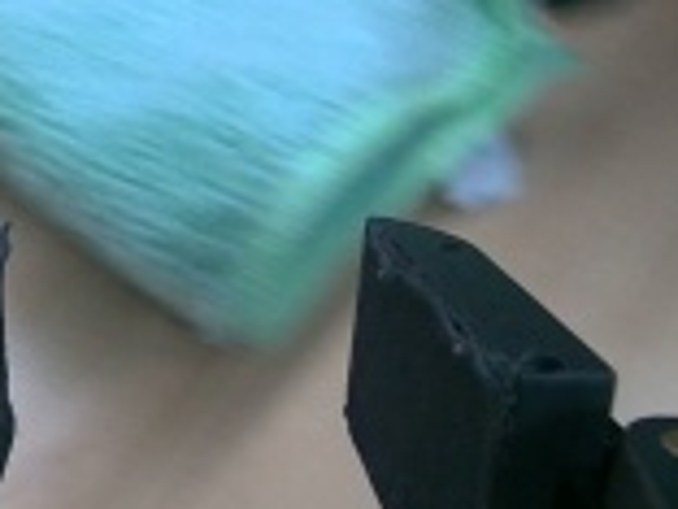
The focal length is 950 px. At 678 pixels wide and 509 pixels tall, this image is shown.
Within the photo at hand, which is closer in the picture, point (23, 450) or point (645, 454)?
point (645, 454)

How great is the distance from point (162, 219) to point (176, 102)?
0.072 feet

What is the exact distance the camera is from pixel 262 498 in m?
0.170

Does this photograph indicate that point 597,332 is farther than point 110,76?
Yes

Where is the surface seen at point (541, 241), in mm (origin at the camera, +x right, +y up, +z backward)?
(42, 2, -220)

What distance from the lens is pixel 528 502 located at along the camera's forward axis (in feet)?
0.268

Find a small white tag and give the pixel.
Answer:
[480, 176]

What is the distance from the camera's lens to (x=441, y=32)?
0.202 metres

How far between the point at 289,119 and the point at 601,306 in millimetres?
85

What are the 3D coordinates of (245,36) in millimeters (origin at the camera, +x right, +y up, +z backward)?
(-18, 42, -184)

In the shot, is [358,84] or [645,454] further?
[358,84]

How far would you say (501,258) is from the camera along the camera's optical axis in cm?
21.4

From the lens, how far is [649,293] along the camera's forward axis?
0.224 m

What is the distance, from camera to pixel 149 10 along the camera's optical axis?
182 mm

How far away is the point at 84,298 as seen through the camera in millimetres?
175

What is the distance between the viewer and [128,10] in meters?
0.180

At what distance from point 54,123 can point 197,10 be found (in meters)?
0.040
